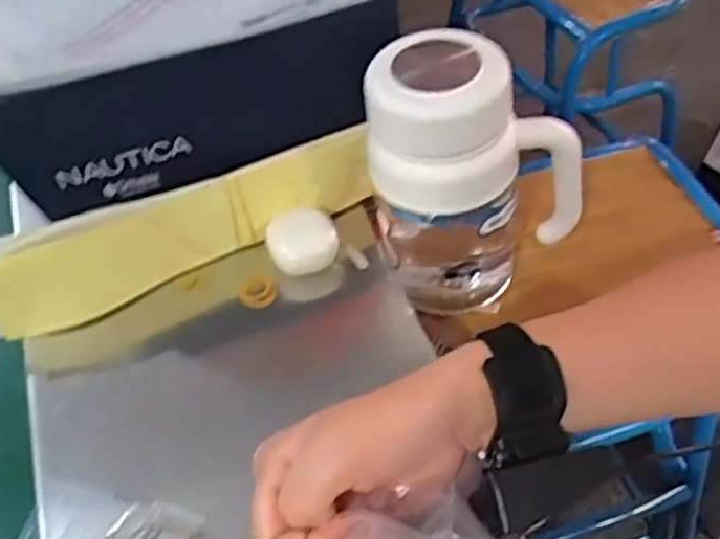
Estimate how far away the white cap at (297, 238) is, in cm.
51.1
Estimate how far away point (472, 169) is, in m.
0.474
